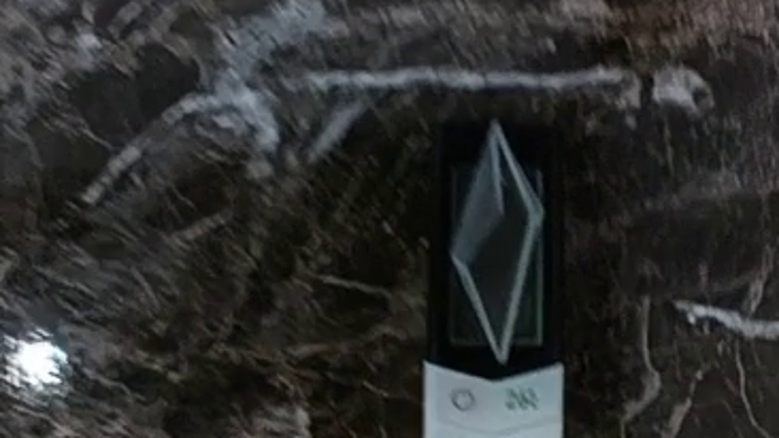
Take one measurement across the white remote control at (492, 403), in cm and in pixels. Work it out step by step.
Actual span ≈ 2.8 cm
Endpoints: (423, 402), (559, 405)
Span in pixels = √((559 − 423)² + (405 − 402)²) = 136 px
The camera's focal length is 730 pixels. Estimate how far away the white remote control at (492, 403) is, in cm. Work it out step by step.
Distance = focal length × actual span / span in pixels = 730 × 2.8 / 136 = 15.0 cm
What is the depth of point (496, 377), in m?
0.14
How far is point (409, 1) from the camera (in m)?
0.19
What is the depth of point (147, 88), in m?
0.19
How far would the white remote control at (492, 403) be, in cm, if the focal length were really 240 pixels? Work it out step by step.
Distance = focal length × actual span / span in pixels = 240 × 2.8 / 136 = 4.9 cm
